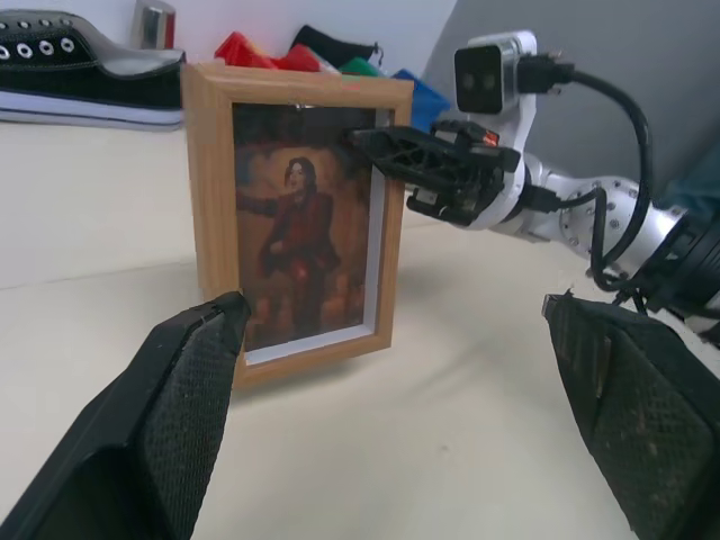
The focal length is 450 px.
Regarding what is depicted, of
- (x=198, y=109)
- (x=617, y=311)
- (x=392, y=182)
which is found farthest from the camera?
(x=392, y=182)

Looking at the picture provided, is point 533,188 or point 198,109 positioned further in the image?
point 533,188

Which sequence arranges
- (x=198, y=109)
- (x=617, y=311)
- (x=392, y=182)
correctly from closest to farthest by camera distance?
(x=617, y=311)
(x=198, y=109)
(x=392, y=182)

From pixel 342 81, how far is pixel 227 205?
0.086 meters

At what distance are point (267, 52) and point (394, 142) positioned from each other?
626 mm

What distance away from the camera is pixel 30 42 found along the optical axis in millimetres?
423

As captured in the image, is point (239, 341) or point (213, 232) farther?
point (213, 232)

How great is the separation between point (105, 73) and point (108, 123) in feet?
0.172

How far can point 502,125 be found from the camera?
293mm

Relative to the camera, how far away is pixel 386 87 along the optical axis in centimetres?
23.6

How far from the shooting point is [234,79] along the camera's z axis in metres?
0.195

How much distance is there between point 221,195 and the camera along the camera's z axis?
21.3 cm

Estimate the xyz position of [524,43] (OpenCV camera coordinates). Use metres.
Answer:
(0.101, -0.141, 0.269)

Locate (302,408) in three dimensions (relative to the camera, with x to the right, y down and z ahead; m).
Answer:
(-0.038, 0.089, 0.287)

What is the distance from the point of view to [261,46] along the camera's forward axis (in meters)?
0.745

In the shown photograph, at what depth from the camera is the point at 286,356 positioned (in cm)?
26.6

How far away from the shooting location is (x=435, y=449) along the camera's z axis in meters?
0.303

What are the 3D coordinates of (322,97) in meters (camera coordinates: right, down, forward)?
(-0.019, -0.088, 0.222)

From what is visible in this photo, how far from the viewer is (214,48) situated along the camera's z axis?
697 millimetres

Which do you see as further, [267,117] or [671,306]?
[671,306]

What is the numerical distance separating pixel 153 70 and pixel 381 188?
0.401 m

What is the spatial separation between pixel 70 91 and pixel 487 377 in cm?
50.3
